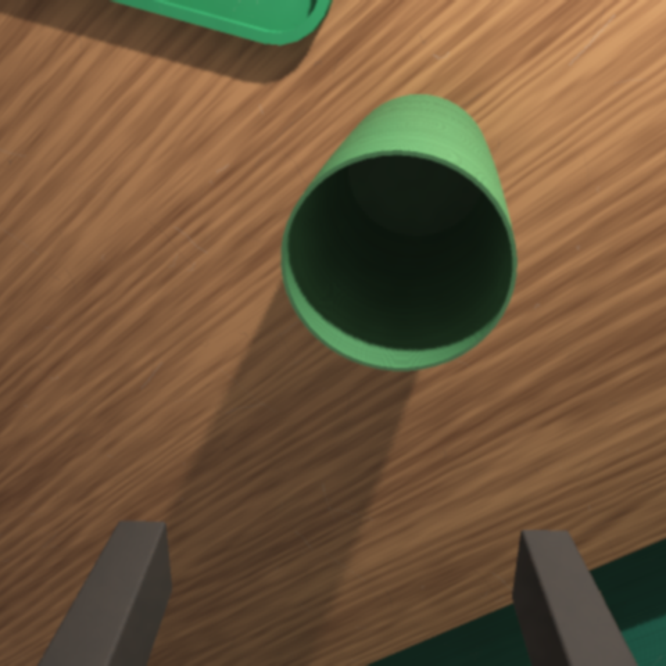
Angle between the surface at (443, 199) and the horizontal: 0°
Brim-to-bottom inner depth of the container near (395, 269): 171mm
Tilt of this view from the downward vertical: 29°
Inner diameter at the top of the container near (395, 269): 98mm
